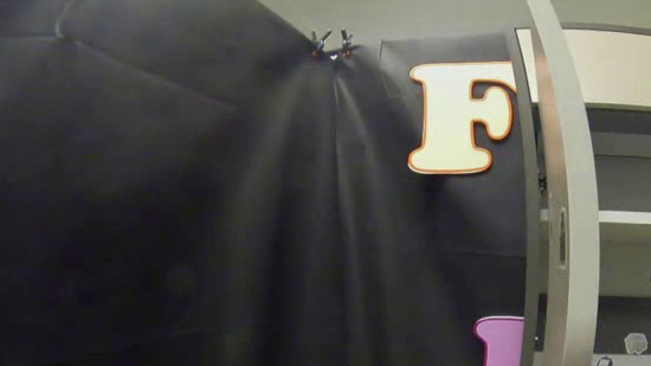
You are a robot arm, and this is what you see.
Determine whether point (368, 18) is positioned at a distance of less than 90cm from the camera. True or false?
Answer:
False
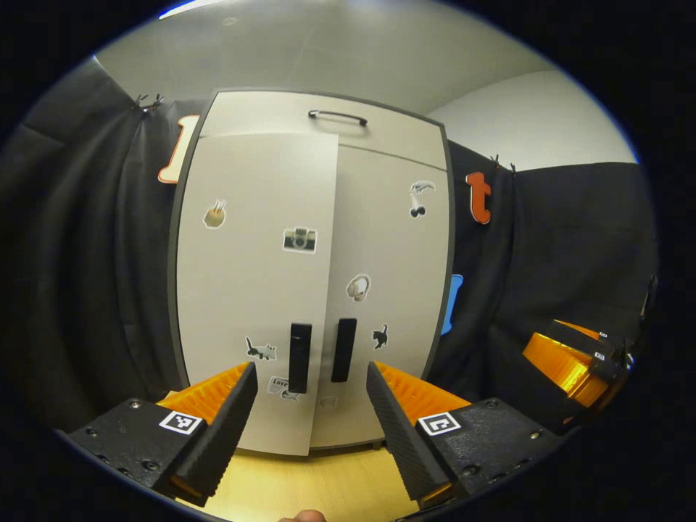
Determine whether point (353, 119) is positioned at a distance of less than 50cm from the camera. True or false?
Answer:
True
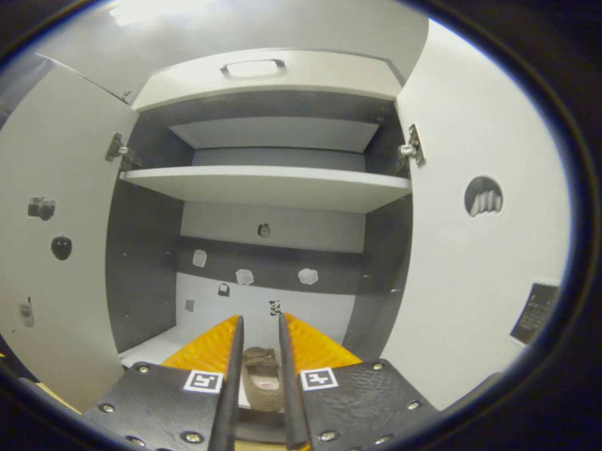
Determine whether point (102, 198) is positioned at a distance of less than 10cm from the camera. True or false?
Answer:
False
